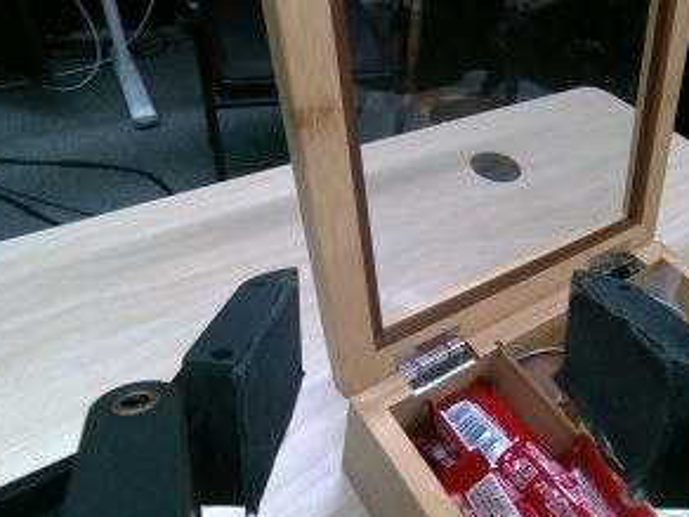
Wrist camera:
**Question:** Does the hinge near 430,360 have a width smaller than 37 mm?
**Answer:** yes

**Question:** where is the wooden lid near 369,336 relative to the hinge near 430,360 in camera left/right, up/down, forward/back terms? (Unit: mm)
**Answer:** 28 to the left, 13 up, 22 back

